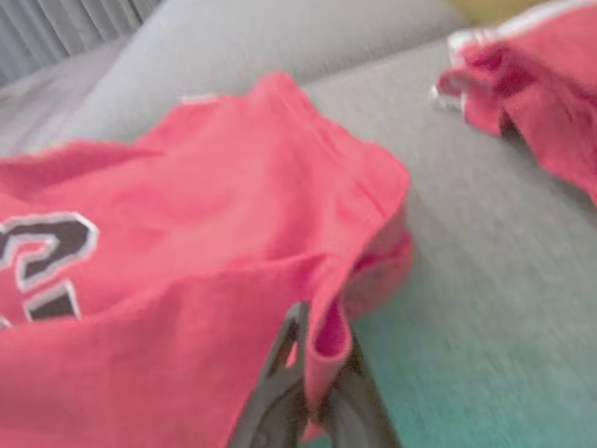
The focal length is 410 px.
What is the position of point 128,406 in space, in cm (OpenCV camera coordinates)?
(-4.7, 5.0, 10.8)

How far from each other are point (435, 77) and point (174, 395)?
0.24m

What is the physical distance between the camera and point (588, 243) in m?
0.13

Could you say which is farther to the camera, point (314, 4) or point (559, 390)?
point (314, 4)

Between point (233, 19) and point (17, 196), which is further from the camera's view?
point (233, 19)

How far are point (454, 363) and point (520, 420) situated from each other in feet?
0.07

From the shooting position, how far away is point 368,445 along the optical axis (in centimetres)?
5.9

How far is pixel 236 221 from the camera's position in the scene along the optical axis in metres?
0.17

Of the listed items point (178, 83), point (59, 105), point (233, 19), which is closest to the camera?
point (178, 83)

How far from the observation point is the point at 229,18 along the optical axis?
632mm

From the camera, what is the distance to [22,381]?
0.364 ft

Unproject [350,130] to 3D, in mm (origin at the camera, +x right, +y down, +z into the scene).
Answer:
(29, -51, 233)

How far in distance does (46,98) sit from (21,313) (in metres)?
2.76

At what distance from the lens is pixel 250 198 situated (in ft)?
0.58

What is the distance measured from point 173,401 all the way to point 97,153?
20.9cm

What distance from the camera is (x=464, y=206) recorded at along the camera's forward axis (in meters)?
0.16

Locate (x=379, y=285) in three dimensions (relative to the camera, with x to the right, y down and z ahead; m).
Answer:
(0.026, 0.020, 0.132)

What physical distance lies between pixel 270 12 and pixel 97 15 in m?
3.27

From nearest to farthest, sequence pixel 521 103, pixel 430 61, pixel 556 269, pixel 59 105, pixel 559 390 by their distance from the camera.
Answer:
pixel 559 390, pixel 556 269, pixel 521 103, pixel 430 61, pixel 59 105

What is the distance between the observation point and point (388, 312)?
132 millimetres

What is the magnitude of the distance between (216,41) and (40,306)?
0.50 meters

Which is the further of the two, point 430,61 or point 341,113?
point 430,61

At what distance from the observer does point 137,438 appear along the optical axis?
0.348ft
